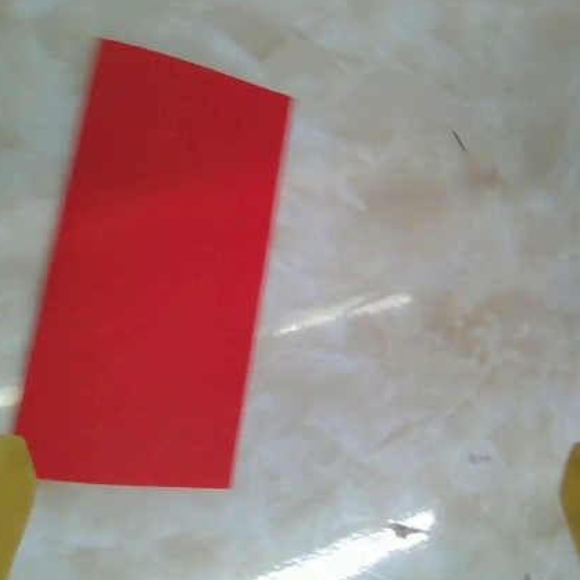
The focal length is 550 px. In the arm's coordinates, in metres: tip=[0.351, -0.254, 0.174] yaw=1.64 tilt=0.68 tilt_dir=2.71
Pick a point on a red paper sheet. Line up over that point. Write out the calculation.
Red paper sheet: at (140, 355)
Going straight down, the gripper lands at: (166, 386)
Offset right in the picture ~ -0.011 m
Offset up in the picture ~ 0.014 m
Picture right, in the arm's axes = (cos(yaw), sin(yaw)) = (cos(1.64), sin(1.64)) = (-0.069, 0.998)
Picture up, in the arm's axes = (-sin(yaw), cos(yaw)) = (-0.998, -0.069)
Move = offset right * picture right + offset up * picture up = -0.011 * (-0.069, 0.998) + 0.014 * (-0.998, -0.069) = (-0.013, -0.012) m
Target = tip + move = (0.351, -0.254) + (-0.013, -0.012) = (0.338, -0.266) m
Distance to move = sqrt((-0.013)**2 + (-0.012)**2) = 0.018 m
Lined up before moving (within 0.02 m)? 0.018 < 0.02, so yes
